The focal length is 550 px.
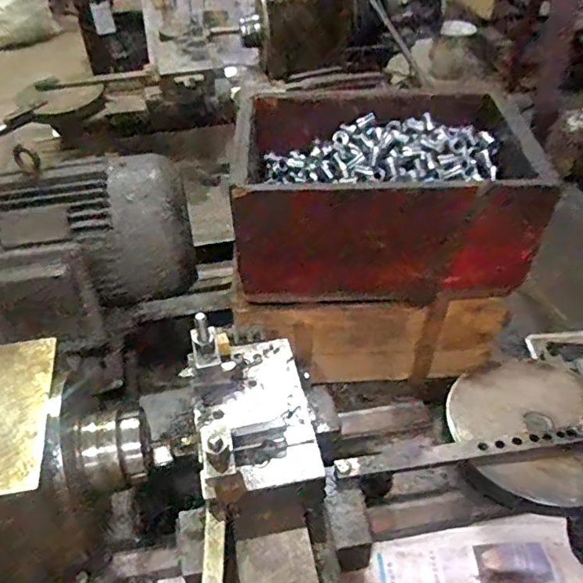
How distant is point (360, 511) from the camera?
1.675 feet

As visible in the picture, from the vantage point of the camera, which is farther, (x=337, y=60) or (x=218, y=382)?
(x=337, y=60)

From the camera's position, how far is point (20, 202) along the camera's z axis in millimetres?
687

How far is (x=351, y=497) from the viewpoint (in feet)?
1.714

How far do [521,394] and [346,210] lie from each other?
285mm

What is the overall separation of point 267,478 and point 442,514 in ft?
0.600

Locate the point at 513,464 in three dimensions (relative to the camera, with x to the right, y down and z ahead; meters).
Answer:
(0.224, 0.175, 0.543)

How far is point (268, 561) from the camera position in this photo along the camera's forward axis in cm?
45.6

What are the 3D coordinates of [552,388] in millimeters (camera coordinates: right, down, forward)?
(293, 112, 623)

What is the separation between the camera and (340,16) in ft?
4.062

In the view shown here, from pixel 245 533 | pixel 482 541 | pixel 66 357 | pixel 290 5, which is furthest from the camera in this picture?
pixel 290 5

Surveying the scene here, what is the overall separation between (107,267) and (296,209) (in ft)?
0.835

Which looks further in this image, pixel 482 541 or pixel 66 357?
pixel 66 357

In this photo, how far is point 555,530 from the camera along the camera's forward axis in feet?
2.011

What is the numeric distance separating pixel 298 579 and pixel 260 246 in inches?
14.36

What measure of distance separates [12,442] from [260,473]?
210mm

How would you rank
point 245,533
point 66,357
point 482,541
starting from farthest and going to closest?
point 66,357, point 482,541, point 245,533

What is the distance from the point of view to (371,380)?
79.0cm

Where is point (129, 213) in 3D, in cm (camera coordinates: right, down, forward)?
(-20.2, -9.4, 69.2)

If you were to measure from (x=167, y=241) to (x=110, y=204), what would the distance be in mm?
82

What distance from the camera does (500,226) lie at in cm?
62.6

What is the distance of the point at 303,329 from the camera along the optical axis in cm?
71.9

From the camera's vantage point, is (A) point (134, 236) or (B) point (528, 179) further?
(A) point (134, 236)
